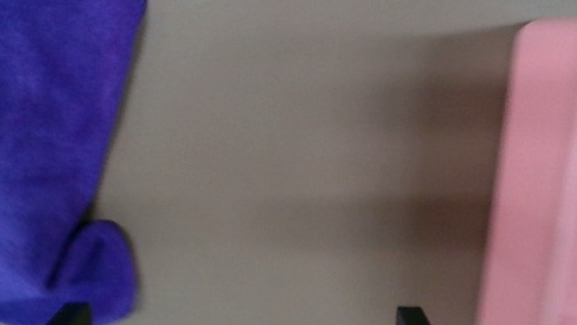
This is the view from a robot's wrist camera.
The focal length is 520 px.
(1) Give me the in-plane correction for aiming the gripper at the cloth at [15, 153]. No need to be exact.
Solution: 15 cm to the left; 3 cm up
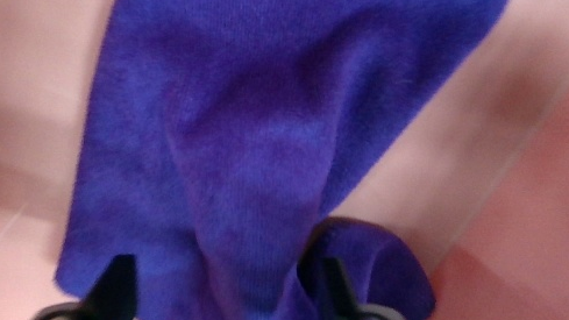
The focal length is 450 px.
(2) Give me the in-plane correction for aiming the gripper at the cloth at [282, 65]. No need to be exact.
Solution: 2 cm to the right; 8 cm up
